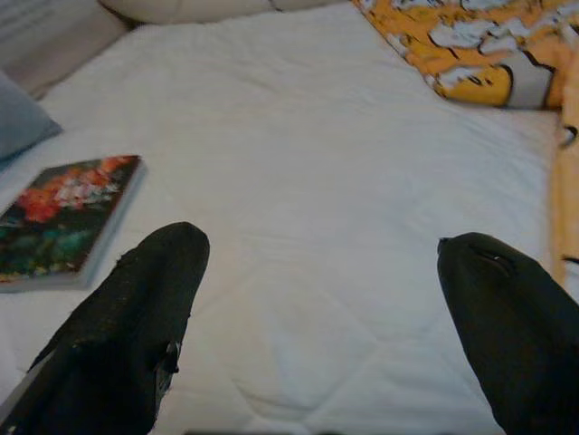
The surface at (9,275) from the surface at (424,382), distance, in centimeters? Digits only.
39
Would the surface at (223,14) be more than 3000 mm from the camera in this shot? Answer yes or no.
No.
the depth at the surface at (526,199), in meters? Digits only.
0.36
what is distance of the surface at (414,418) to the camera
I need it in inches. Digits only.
11
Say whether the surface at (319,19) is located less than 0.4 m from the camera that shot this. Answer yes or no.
No.
